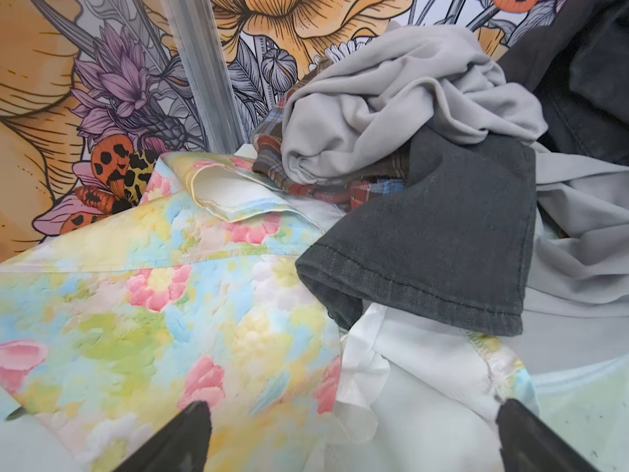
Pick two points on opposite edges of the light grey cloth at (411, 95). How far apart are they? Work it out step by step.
Actual size ~ 17.5 cm
Edges: (283, 123), (504, 76)
Size in the image = sqrt((504 - 283)**2 + (123 - 76)**2) = 226 px
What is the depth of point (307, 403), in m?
0.153
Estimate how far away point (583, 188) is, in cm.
24.5
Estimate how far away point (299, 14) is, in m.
0.360
